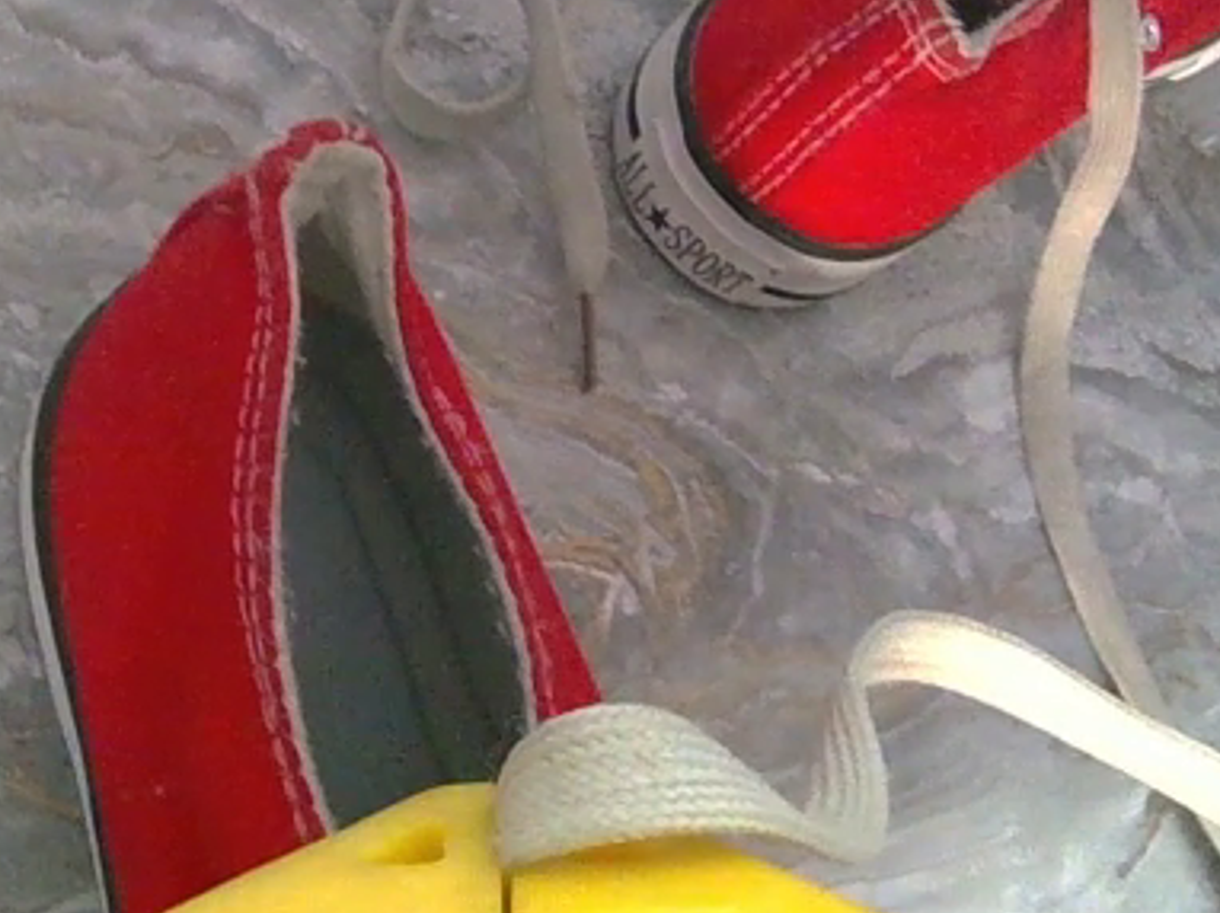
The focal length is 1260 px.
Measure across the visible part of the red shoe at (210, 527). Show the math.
Real size ≈ 6.3 cm
Opposite edges: (33, 597), (479, 423)
Size in the image = sqrt((479 - 33)^2 + (597 - 423)^2) = 479 px
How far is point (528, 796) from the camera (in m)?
0.08
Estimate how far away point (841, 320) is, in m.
0.27
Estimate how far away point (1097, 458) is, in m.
0.28
